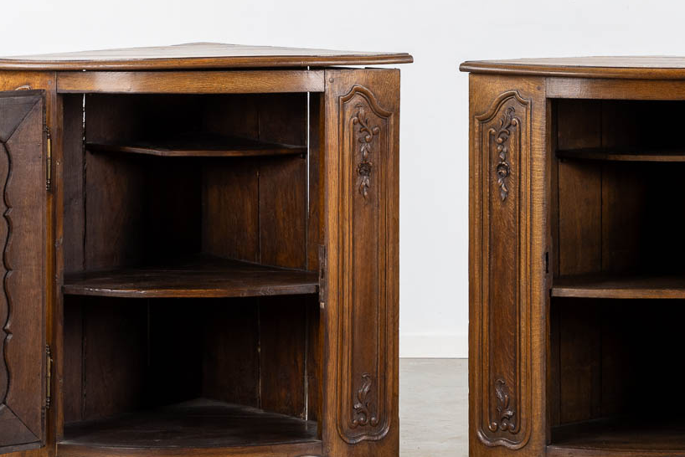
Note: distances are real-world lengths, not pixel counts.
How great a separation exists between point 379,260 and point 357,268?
69mm

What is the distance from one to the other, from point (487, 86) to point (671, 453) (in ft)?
3.41

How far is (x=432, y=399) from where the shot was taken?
20.3 feet

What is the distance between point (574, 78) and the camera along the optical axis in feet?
13.3

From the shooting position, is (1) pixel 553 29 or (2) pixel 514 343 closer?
(2) pixel 514 343

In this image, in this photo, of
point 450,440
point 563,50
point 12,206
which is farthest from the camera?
point 563,50

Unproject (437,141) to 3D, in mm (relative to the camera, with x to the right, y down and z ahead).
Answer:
(403, -371, 6987)

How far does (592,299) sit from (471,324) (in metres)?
0.54

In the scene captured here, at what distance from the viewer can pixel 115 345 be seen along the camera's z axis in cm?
463

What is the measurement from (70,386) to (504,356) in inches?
46.5

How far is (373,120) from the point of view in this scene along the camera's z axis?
13.7ft

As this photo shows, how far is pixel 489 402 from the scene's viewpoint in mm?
4228

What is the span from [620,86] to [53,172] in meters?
1.42

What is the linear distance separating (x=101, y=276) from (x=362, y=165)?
0.78 metres

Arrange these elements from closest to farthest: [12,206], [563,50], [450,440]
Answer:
[12,206] < [450,440] < [563,50]

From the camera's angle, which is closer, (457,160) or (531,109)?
(531,109)

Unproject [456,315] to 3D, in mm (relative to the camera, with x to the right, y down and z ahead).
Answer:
(491, 376, 7067)

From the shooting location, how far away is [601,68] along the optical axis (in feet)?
13.3

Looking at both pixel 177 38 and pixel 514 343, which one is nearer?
pixel 514 343

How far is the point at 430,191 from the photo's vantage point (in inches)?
276

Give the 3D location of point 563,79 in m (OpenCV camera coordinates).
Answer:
(0.55, -0.37, 4.06)

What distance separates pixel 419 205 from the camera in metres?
7.04

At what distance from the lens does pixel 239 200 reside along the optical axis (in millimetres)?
4671
